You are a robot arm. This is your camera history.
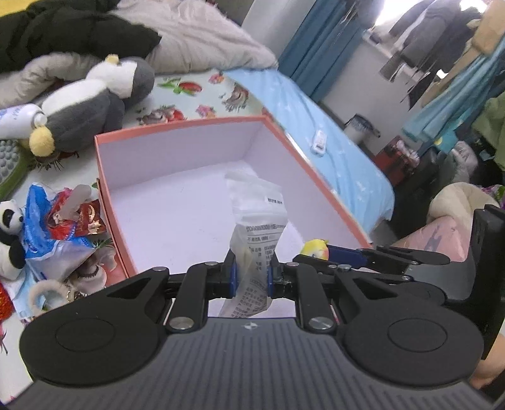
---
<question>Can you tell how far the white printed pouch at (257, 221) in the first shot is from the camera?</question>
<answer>0.116 metres</answer>
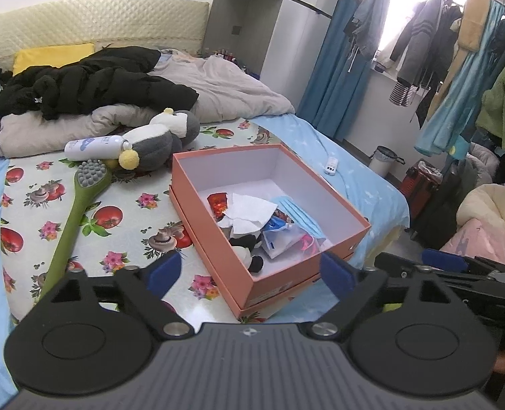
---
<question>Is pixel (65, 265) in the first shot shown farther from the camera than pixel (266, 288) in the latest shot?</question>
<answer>no</answer>
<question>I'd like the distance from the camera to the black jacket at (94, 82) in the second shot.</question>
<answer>0.647 metres</answer>
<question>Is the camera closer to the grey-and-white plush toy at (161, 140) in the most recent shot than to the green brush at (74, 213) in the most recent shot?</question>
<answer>no</answer>
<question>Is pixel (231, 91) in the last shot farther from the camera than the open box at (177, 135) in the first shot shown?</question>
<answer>yes</answer>
